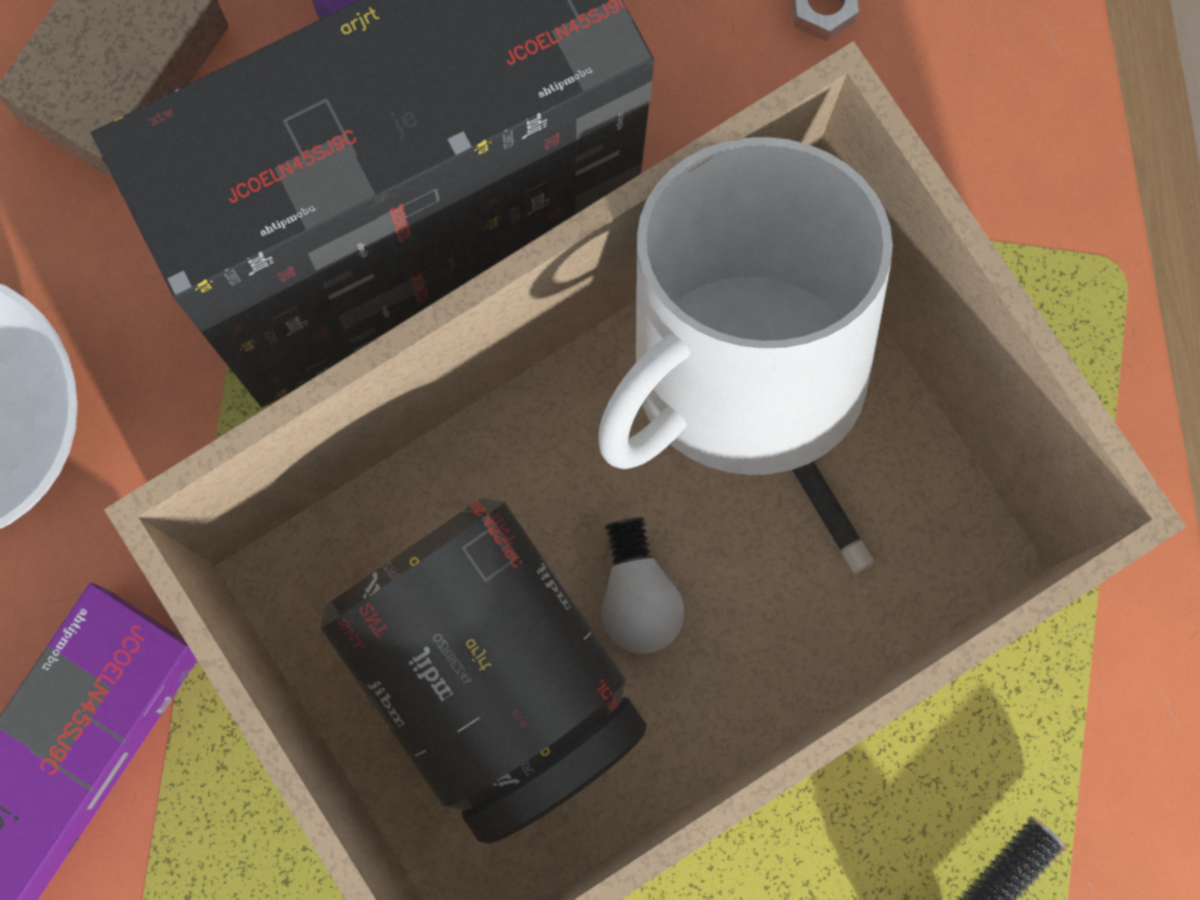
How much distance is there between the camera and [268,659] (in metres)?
0.894

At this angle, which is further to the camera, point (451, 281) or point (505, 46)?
point (451, 281)

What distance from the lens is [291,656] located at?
916mm

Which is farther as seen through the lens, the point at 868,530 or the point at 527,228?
the point at 868,530

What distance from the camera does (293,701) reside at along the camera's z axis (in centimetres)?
88.7

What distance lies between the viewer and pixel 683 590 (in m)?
0.922

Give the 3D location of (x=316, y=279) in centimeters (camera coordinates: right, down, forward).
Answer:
(-9.8, -5.9, 78.9)

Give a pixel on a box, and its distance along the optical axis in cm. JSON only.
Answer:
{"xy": [376, 167], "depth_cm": 73.3}

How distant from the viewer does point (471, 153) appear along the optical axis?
2.421 feet

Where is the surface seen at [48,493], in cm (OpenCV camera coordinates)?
(-22.5, 1.8, 92.7)

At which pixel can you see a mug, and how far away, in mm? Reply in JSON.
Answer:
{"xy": [760, 278], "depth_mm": 848}

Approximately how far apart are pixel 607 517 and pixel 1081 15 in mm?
294

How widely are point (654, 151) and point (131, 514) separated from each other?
303 millimetres

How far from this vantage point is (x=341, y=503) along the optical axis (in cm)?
92.5

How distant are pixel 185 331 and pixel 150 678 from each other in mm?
149

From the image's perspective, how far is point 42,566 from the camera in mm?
923

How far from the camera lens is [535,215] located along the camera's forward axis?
0.857 meters

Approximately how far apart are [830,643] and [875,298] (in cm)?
21.5

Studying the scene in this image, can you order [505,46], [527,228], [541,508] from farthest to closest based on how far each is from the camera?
[541,508], [527,228], [505,46]
